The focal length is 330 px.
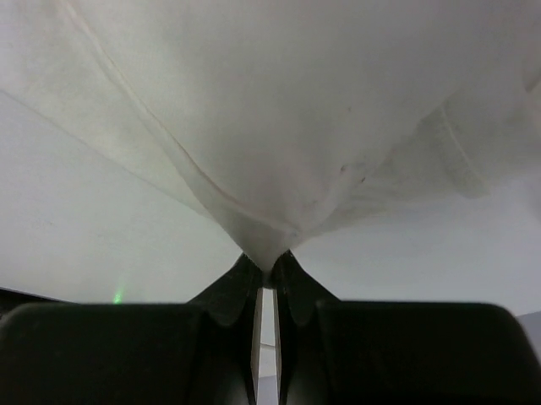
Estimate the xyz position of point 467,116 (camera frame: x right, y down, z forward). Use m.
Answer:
(0.061, -0.026, 0.101)

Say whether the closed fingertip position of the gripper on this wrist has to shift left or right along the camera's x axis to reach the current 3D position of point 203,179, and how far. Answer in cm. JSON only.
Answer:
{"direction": "left", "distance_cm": 2.4}

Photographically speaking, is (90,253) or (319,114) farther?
(90,253)

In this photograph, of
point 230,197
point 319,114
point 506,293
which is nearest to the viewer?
point 319,114

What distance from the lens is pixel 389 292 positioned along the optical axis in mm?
232

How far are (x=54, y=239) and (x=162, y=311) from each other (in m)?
0.173

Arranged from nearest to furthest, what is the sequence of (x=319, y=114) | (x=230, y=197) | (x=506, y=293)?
(x=319, y=114) → (x=230, y=197) → (x=506, y=293)

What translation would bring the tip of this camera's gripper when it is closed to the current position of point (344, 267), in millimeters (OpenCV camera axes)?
(46, 19, 50)

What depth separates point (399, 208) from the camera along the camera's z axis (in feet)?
0.479

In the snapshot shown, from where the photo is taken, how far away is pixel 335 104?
96 millimetres

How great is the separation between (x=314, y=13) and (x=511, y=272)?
0.211 meters

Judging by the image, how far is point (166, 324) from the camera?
0.105 feet

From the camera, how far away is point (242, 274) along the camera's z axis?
100 mm

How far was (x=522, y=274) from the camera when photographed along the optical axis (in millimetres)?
207

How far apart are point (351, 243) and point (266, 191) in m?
0.070

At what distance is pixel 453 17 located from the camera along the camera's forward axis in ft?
0.248

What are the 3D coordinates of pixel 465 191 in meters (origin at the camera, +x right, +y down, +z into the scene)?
(0.082, -0.004, 0.136)

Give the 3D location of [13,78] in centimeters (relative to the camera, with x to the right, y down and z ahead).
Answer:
(-7.1, -3.5, 9.3)

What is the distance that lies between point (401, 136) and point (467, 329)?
0.086 metres

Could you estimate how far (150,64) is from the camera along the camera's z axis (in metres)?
0.088

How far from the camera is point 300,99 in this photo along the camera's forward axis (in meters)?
0.095

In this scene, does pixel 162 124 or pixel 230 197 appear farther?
pixel 230 197

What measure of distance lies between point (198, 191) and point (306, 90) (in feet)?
0.195

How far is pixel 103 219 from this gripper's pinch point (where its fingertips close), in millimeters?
79

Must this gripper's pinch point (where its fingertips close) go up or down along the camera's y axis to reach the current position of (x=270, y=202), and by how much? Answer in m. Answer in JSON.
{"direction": "up", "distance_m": 0.020}

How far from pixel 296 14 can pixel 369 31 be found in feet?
0.059
